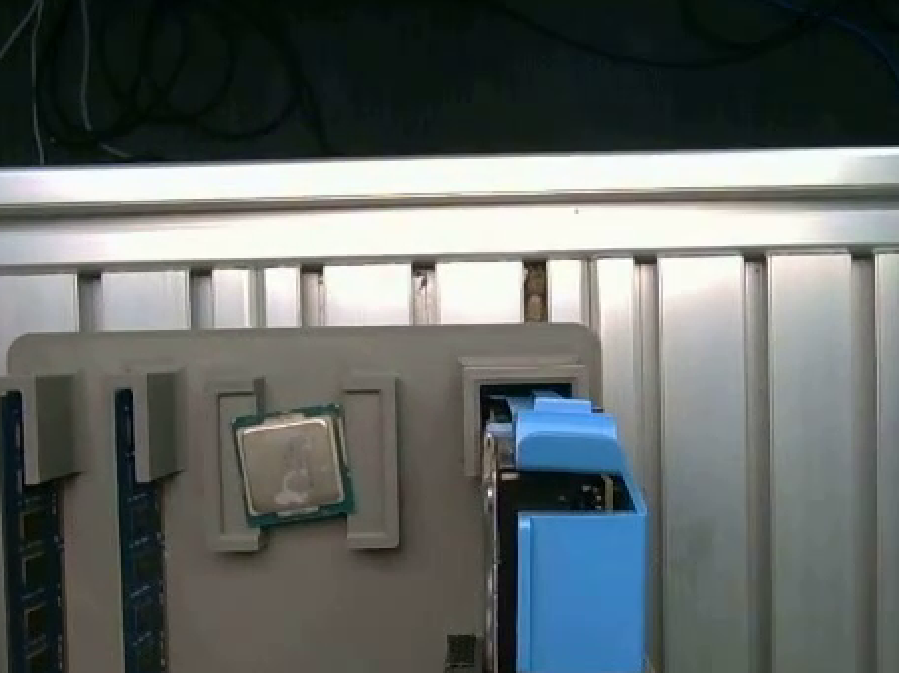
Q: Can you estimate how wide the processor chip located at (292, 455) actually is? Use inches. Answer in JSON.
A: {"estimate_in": 1.4}
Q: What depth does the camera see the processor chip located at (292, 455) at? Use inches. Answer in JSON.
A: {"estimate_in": 10.3}
